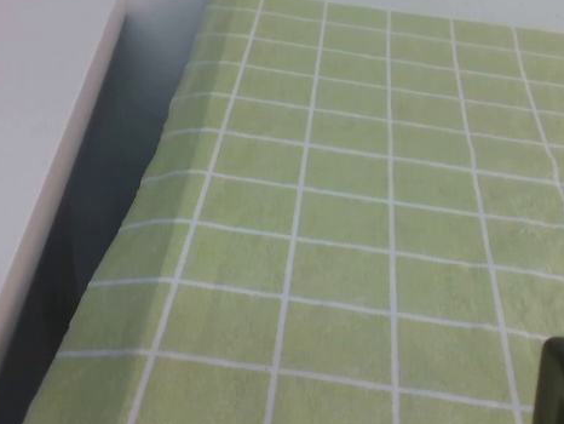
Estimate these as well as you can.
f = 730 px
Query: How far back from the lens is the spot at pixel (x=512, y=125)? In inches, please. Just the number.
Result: 17.9
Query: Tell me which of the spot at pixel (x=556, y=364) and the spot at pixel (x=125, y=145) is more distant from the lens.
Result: spot at pixel (x=125, y=145)
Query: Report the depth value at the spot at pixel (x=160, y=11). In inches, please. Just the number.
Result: 22.6
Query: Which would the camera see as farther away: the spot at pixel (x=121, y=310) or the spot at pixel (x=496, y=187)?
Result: spot at pixel (x=496, y=187)
